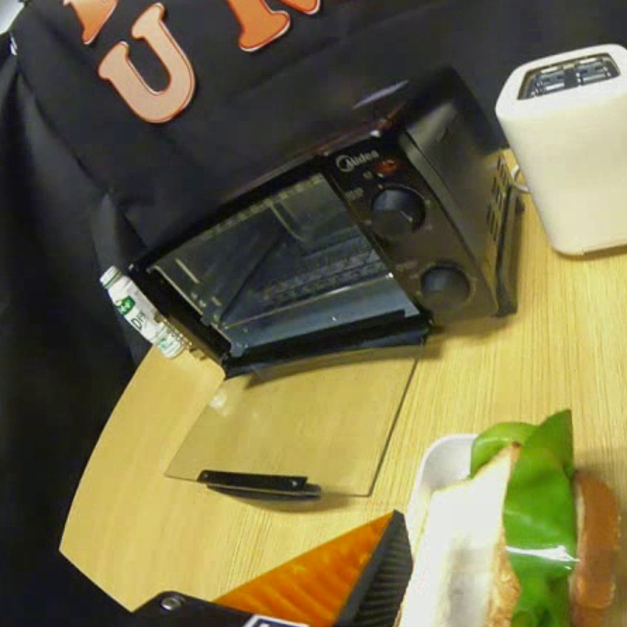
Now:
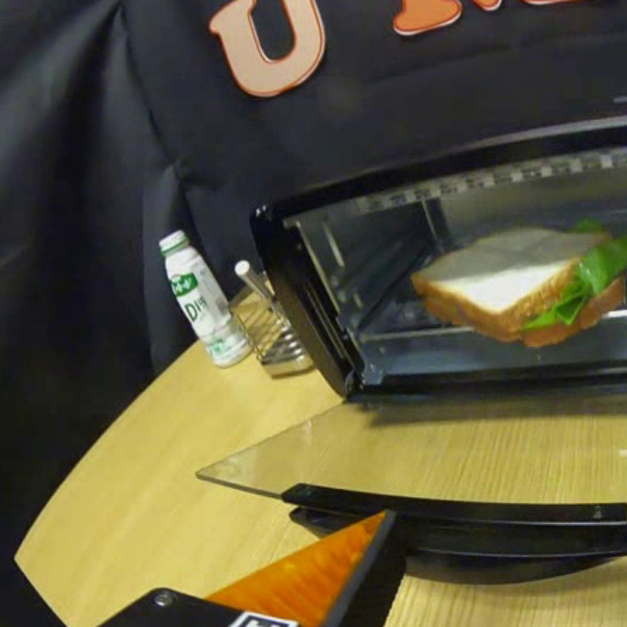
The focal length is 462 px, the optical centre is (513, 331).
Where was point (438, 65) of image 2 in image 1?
[288, 67]
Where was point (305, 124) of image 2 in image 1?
[201, 137]
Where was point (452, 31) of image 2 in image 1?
[288, 38]
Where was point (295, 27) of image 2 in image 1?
[165, 62]
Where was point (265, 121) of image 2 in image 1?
[172, 139]
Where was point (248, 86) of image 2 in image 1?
[147, 116]
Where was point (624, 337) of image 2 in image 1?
[375, 300]
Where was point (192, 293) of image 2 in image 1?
[133, 310]
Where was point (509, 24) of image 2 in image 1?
[333, 20]
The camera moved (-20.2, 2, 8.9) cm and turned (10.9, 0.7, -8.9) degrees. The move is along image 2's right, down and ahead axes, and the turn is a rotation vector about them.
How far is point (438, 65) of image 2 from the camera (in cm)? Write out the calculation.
Same point in image 1: (288, 67)
Lens distortion: too large to triangulate
Depth by eye ≈ 57.7 cm
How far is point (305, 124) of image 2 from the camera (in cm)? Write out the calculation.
Same point in image 1: (201, 137)
Lens distortion: too large to triangulate
Depth by eye ≈ 67.0 cm
